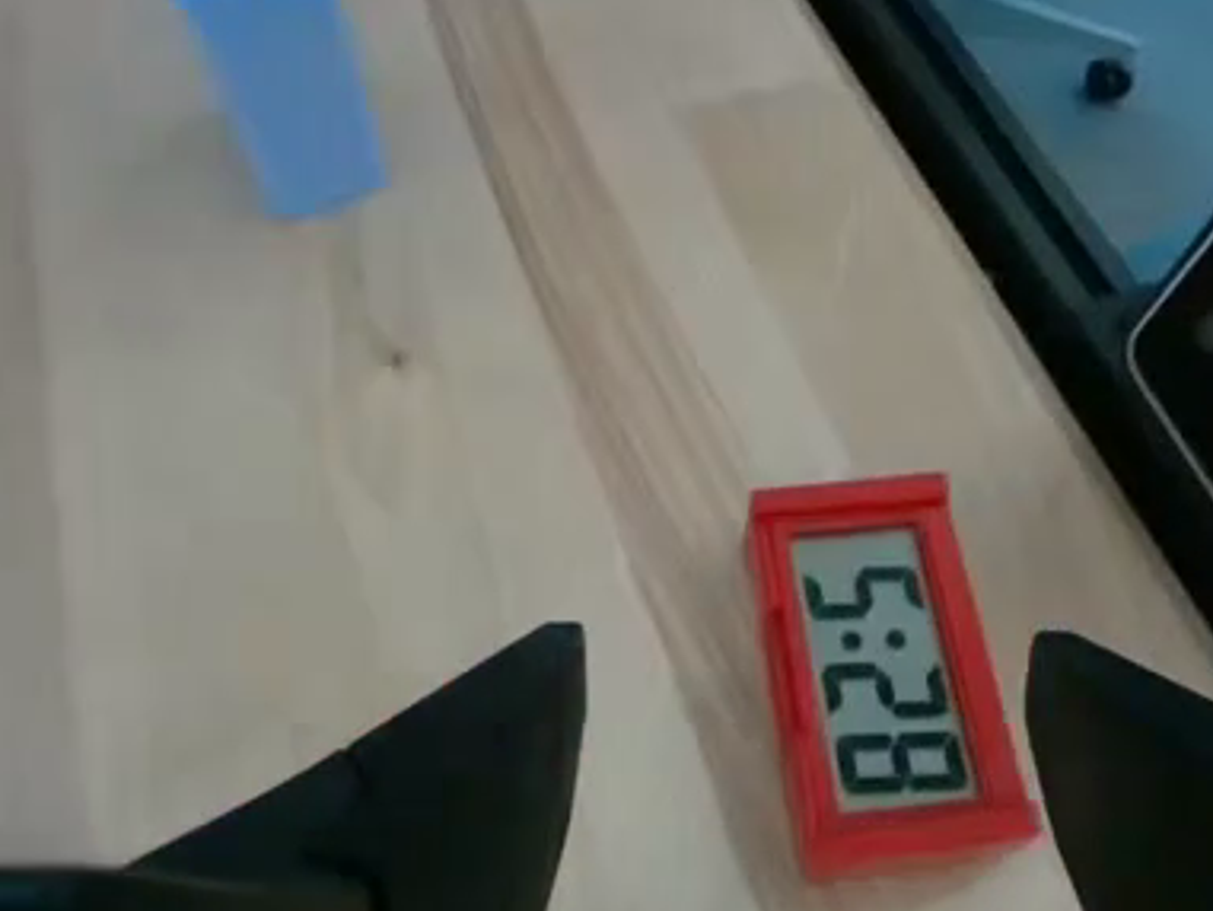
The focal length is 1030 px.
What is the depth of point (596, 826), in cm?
16.4
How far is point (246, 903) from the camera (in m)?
0.045
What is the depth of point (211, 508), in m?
0.188
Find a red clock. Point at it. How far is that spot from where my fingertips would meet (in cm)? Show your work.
Where the fingertips would meet: pixel (802, 671), depth ≈ 11.0 cm
Red clock: pixel (889, 673), depth ≈ 16.6 cm
Forward = object depth − fingertip depth = 16.6 − 11.0 = 5.6 cm
Right of the fingertips ≈ 1.9 cm
Down from the fingertips ≈ 1.0 cm
Total distance = √(forward² + right² + down²) = √(5.6² + 1.9² + 1.0²) = 6.0 cm
